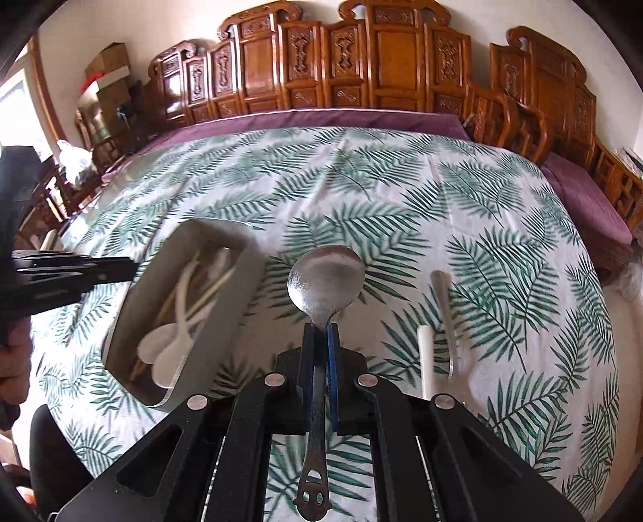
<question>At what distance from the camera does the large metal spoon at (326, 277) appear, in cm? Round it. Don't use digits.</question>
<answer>Fourteen centimetres.</answer>
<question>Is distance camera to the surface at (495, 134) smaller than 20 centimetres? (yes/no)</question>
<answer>No.</answer>
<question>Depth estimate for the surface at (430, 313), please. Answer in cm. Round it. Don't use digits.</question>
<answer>Twenty-three centimetres.</answer>
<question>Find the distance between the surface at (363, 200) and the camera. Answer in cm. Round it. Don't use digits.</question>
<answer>Thirty-four centimetres.</answer>
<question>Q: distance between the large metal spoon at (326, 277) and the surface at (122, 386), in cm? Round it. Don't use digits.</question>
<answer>Twenty-one centimetres.</answer>
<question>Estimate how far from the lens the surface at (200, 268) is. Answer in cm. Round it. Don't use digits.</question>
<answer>Twenty-nine centimetres.</answer>
